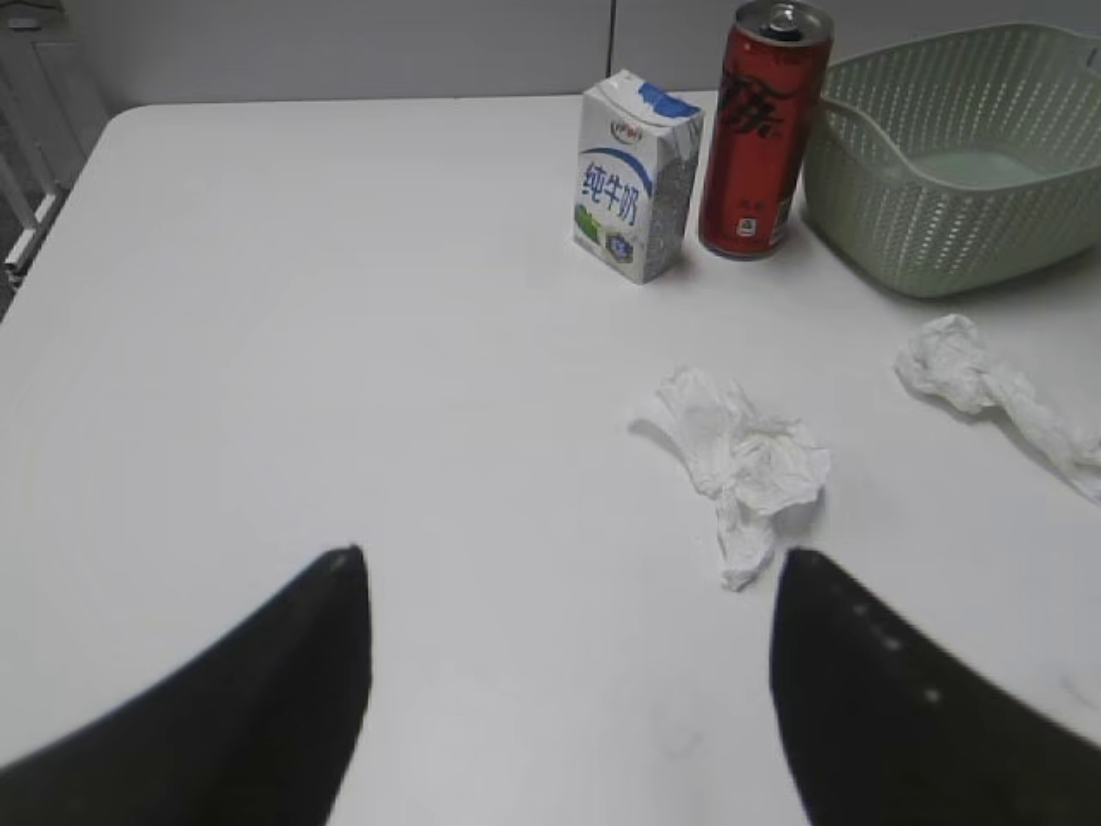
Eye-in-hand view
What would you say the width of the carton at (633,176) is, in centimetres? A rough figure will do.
Close to 7 centimetres.
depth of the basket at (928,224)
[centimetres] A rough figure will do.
47 centimetres or so.
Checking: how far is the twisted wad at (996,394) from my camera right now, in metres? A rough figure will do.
It's 0.45 metres away.
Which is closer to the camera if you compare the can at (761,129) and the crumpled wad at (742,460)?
The crumpled wad sits closer.
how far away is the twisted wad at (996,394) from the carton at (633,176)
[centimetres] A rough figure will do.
My estimate is 23 centimetres.
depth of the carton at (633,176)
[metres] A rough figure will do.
0.50 metres from the camera.
